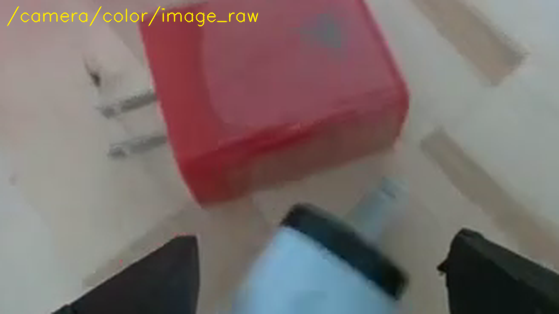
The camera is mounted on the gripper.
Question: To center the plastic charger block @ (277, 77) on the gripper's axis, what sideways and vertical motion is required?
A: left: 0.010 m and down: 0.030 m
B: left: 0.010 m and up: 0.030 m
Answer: B

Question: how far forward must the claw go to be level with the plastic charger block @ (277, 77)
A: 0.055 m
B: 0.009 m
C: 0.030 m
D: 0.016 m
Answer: C

